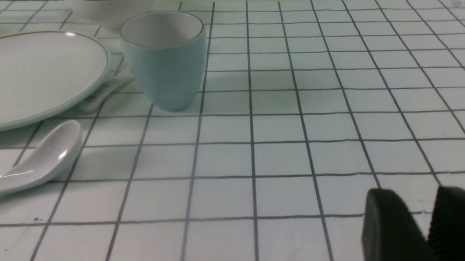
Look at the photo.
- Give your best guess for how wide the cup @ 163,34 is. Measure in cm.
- 6.7 centimetres
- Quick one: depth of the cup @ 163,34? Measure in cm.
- 37.8 centimetres
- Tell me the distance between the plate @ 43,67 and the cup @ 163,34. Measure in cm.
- 15.2 centimetres
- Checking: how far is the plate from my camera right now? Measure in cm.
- 42.9 centimetres
